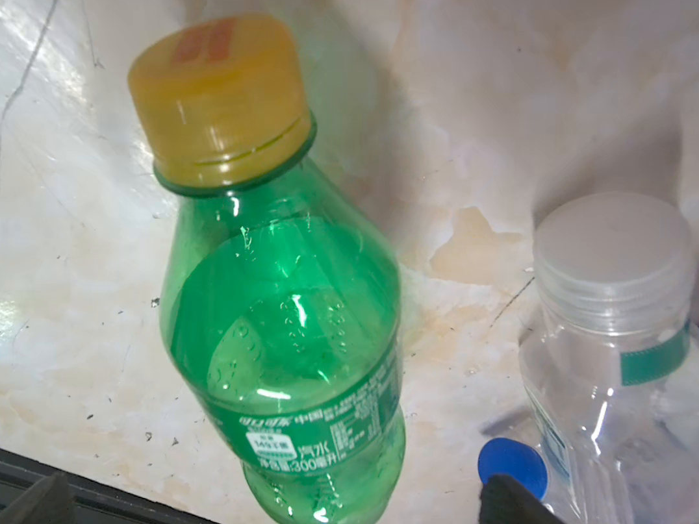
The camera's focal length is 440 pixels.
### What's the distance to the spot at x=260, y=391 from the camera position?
9.1 cm.

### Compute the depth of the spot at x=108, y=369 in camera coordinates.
16.2 cm.

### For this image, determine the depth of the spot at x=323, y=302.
9.1 cm.

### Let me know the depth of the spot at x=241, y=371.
9.0 cm.

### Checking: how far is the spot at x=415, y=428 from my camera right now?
25.5 cm.

